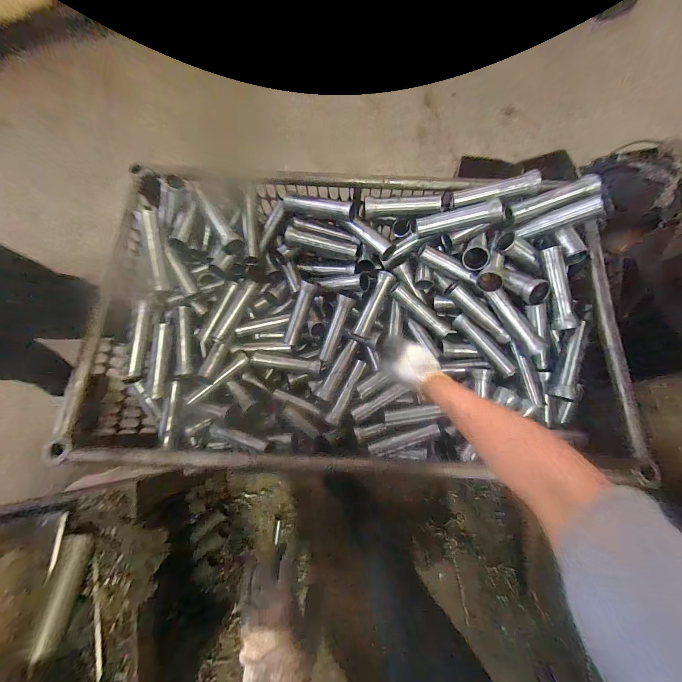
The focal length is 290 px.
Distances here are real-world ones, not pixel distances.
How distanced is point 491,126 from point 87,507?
210.4 cm

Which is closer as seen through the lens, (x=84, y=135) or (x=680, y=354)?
(x=680, y=354)

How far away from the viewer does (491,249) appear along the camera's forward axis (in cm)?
73.9

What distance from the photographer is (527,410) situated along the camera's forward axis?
27.33 inches

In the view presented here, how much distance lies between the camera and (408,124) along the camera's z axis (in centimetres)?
151.5

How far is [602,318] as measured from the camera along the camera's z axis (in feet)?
2.101

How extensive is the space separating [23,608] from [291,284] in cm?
80.4

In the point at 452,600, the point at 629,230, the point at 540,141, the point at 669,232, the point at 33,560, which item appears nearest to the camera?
the point at 33,560

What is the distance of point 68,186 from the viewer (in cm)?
136.5

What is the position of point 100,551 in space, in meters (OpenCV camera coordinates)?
(-0.464, 0.405, 0.567)

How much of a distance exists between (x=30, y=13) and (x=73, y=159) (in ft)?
3.002

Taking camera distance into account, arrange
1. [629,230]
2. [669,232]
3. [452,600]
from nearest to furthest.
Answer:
[669,232], [452,600], [629,230]

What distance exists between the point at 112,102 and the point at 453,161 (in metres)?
1.829

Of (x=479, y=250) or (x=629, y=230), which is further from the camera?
(x=629, y=230)

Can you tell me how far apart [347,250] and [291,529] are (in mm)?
1010

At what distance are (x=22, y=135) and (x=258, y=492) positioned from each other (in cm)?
198.5

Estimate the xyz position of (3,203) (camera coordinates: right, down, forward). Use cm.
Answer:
(-143.1, -58.5, 125.0)

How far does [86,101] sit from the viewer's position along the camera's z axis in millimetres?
1530

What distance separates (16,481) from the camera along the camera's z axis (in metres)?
1.120

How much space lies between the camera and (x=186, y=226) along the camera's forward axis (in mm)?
751

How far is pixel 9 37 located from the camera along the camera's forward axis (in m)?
1.539

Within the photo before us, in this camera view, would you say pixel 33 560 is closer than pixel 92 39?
Yes

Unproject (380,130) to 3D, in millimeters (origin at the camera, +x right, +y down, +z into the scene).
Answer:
(202, -1082, 1512)
